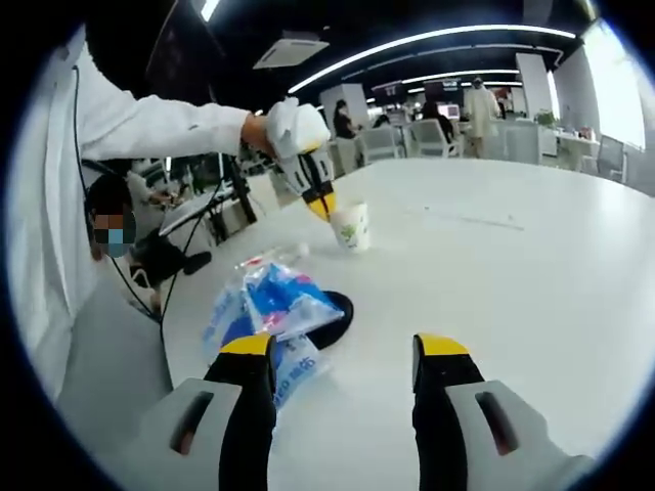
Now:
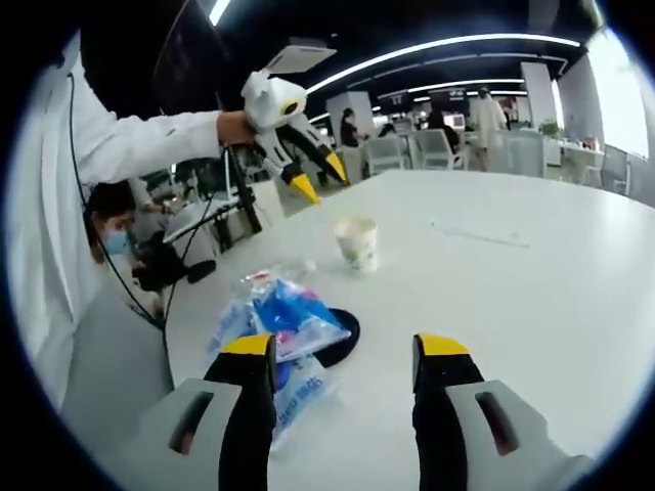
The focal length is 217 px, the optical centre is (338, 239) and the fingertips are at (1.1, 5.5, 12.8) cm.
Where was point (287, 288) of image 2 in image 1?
[280, 272]
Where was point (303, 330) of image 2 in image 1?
[294, 309]
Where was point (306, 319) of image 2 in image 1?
[298, 298]
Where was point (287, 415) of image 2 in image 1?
[280, 397]
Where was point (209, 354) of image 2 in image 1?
[204, 342]
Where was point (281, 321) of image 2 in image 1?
[275, 303]
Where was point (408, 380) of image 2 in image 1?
[407, 374]
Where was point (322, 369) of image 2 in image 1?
[316, 351]
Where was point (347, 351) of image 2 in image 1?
[341, 332]
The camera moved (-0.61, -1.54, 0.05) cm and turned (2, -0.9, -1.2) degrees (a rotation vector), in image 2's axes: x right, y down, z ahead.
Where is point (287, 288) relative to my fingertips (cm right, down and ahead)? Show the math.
Match in image 1: (280, 272)
Lens distortion: too large to triangulate
Depth by eye ≈ 31.0 cm
Right of the camera ≈ -7.6 cm
Down from the camera ≈ 7.4 cm
From the fingertips = (right, down, depth) - fingertips = (-7.6, 7.4, 31.0) - (1.1, 5.5, 12.8) = (-8.7, 1.9, 18.2) cm
Would closing now pinch that exact spot? no
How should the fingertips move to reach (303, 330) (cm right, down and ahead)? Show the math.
Match in image 1: (294, 309)
Lens distortion: too large to triangulate
Depth by eye ≈ 20.5 cm
Right of the camera ≈ -3.6 cm
Down from the camera ≈ 9.4 cm
From the fingertips = (right, down, depth) - fingertips = (-3.6, 9.4, 20.5) - (1.1, 5.5, 12.8) = (-4.7, 3.9, 7.7) cm
Would closing now pinch that exact spot? no
